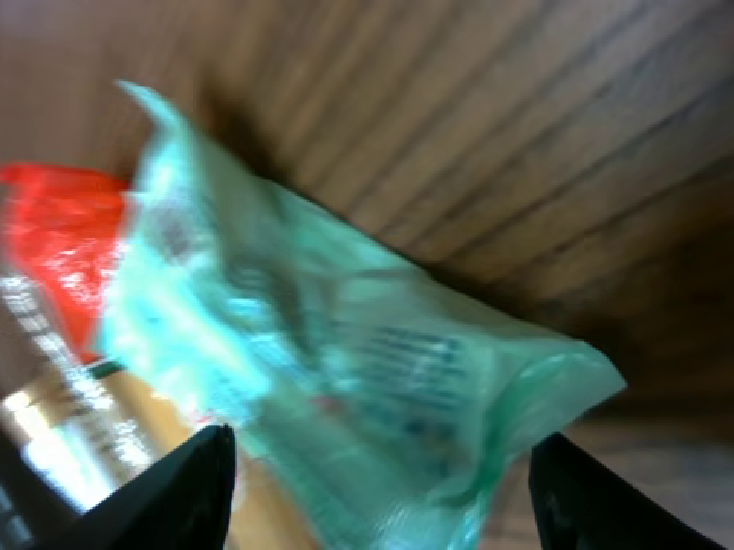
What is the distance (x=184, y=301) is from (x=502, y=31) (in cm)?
9.3

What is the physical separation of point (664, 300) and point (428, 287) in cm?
4.7

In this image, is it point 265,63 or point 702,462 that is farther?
point 265,63

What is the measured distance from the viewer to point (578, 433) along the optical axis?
105 mm

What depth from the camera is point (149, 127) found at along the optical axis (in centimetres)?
16.6

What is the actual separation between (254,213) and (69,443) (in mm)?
209

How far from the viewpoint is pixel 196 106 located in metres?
0.146

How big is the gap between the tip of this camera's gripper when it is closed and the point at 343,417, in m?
0.021

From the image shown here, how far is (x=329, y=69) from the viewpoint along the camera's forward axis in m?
0.110

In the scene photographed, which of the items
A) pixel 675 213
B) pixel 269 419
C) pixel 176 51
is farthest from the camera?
pixel 176 51

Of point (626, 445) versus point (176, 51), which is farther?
point (176, 51)

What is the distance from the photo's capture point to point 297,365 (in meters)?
0.116

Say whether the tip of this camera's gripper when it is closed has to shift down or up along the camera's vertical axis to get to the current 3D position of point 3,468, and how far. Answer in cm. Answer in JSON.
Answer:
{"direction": "down", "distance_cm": 16.8}

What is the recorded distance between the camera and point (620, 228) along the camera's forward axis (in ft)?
0.275

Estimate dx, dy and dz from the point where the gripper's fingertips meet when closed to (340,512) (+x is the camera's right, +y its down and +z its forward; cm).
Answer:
(-0.9, 1.9, 1.6)

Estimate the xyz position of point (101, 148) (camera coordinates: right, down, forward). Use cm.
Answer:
(-10.1, -4.8, 19.2)

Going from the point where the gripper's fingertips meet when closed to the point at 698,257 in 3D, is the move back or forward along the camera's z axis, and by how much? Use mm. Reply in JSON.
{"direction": "back", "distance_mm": 17}

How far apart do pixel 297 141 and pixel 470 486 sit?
3.52 inches

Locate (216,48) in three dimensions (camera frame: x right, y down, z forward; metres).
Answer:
(-0.039, -0.060, 0.131)

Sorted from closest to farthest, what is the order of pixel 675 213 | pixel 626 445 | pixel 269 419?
pixel 675 213 < pixel 626 445 < pixel 269 419

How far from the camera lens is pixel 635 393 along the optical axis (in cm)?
9.3

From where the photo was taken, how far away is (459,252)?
107 mm

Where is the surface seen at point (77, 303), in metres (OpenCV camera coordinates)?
(-0.087, 0.008, 0.151)

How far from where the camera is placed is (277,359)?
11.7 cm
